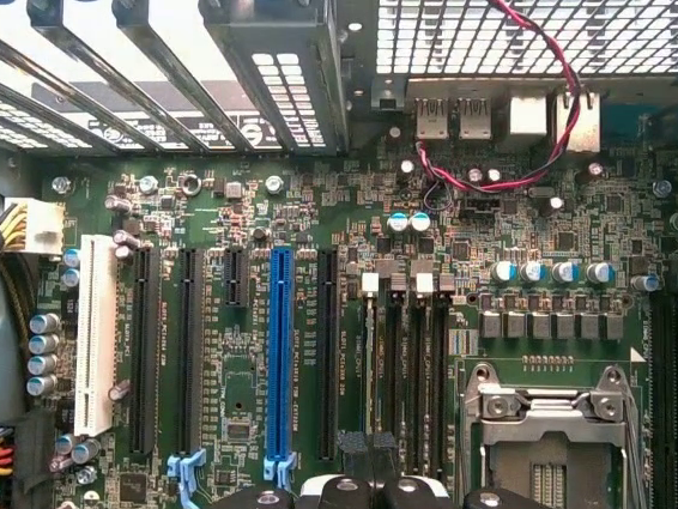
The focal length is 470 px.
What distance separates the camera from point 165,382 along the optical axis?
0.698 ft

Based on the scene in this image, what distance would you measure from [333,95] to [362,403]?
5.07 inches

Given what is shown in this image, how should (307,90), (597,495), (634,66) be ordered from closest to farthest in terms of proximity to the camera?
(307,90), (634,66), (597,495)

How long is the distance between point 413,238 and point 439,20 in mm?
94

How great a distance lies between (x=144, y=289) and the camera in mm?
208

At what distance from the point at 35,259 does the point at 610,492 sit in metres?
0.275

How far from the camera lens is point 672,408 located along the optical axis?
0.197 metres

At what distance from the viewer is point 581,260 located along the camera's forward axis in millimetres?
206

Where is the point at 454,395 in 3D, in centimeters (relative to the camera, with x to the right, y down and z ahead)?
(5.1, 6.2, 20.4)

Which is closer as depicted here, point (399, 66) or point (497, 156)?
point (399, 66)

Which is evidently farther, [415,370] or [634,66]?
[415,370]

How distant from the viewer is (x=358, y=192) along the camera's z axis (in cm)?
21.4

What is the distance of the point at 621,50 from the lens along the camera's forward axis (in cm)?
15.7

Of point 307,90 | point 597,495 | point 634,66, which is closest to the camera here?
point 307,90

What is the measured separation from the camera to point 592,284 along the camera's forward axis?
0.205 m

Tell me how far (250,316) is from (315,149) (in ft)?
0.262

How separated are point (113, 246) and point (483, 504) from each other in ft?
0.612

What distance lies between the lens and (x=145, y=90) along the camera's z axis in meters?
0.150

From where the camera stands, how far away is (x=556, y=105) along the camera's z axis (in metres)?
0.181

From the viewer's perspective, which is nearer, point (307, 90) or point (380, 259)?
point (307, 90)

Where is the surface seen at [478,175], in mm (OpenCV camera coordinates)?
(59, -34, 200)

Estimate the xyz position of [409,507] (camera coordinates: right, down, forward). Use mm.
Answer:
(13, 48, 87)

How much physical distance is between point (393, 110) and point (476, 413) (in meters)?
0.135
